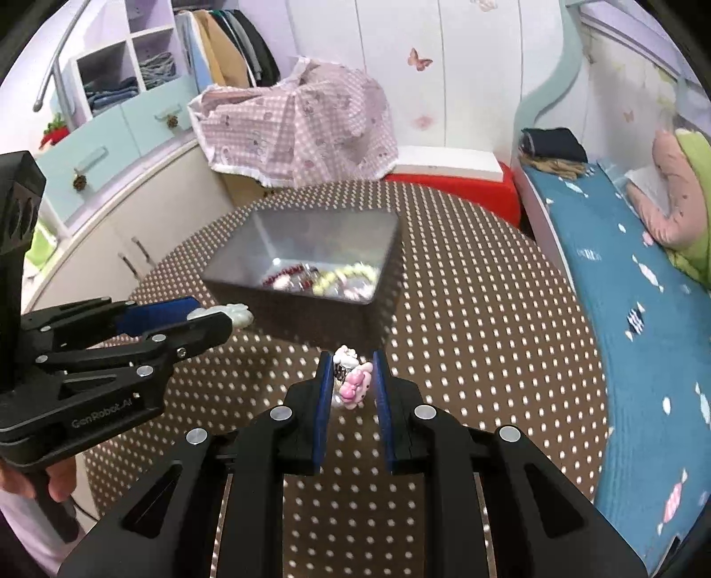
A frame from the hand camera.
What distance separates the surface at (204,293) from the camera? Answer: approx. 29.0 centimeters
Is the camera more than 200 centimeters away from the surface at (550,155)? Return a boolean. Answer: false
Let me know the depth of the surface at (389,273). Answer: approx. 18.8 centimeters
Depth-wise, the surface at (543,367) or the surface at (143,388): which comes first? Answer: the surface at (143,388)
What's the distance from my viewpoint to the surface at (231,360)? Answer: approx. 22.4 centimeters
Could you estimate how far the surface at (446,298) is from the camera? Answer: approx. 23.1 centimeters
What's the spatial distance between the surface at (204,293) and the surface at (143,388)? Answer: approx. 24.3 centimeters
